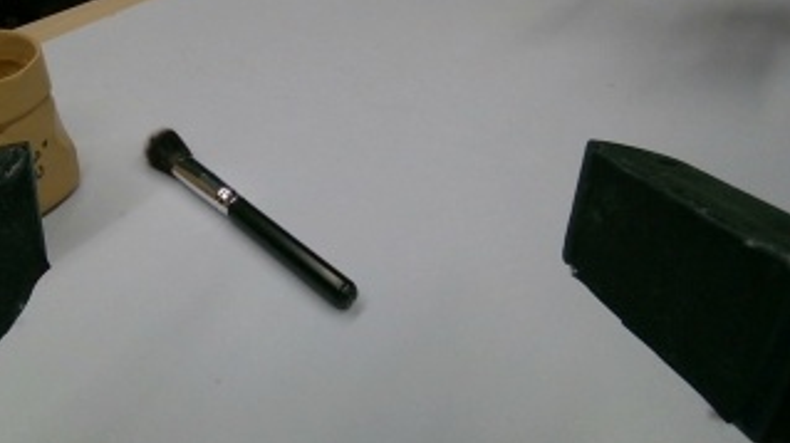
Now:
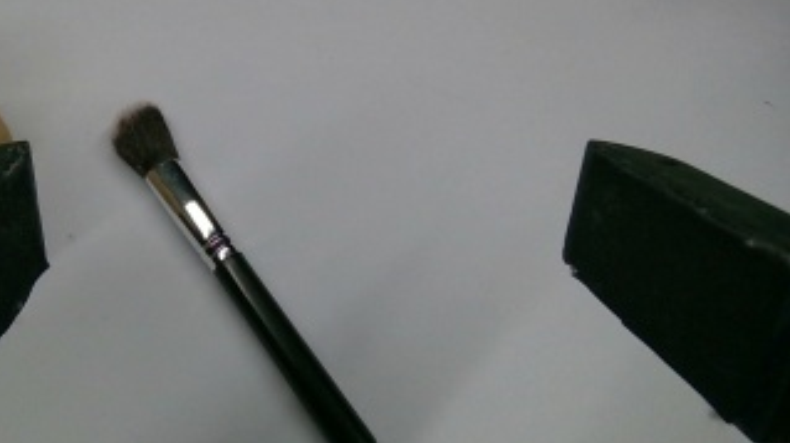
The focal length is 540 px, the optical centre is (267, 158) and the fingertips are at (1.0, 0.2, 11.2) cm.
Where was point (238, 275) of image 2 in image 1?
[247, 212]
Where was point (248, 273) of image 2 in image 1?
[253, 209]
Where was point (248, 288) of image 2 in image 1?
[254, 216]
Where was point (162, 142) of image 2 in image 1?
[181, 148]
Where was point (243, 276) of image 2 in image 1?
[249, 210]
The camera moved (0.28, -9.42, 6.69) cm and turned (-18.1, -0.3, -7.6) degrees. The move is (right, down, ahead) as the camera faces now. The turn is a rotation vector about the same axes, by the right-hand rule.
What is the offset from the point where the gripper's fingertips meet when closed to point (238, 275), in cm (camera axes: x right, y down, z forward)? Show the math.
Match in image 1: (247, 212)
Lens distortion: small
Without the rotation = (247, 212) rotated by (18.1, 0.3, 7.6) degrees = (254, 37)
Disparity in y = 37 - 275 = -238 px
Pixels from centre = 37 - 158 = -121 px
Depth = (focal length · move down - pixels from centre · move ahead) / disparity = (540 · (-9.42) - (-121) · 6.69) / (-238) = (-5086.8 - (-809.49)) / (-238) = -4277.31 / (-238) = 18.0 cm
Right of the camera = (x - centre x) · depth / focal length = (238 - 267) · 18.0 / 540 = -1.0 cm
Down from the camera = (y - centre y) · depth / focal length = (275 - 158) · 18.0 / 540 = 3.9 cm
Offset = (right, down, depth) - fingertips = (-1.0, 3.9, 18.0) - (1.0, 0.2, 11.2) = (-2.0, 3.7, 6.8) cm
Between the fingers? no
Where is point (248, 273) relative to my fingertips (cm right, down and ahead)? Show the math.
Match in image 1: (253, 209)
Lens distortion: small
Without the rotation = (253, 209) rotated by (18.1, 0.3, 7.6) degrees = (260, 35)
Disparity in y = 35 - 273 = -238 px
Pixels from centre = 35 - 158 = -123 px
Depth = (focal length · move down - pixels from centre · move ahead) / disparity = (540 · (-9.42) - (-123) · 6.69) / (-238) = (-5086.8 - (-822.87)) / (-238) = -4263.93 / (-238) = 17.9 cm
Right of the camera = (x - centre x) · depth / focal length = (248 - 267) · 17.9 / 540 = -0.6 cm
Down from the camera = (y - centre y) · depth / focal length = (273 - 158) · 17.9 / 540 = 3.8 cm
Offset = (right, down, depth) - fingertips = (-0.6, 3.8, 17.9) - (1.0, 0.2, 11.2) = (-1.6, 3.6, 6.7) cm
Between the fingers? no
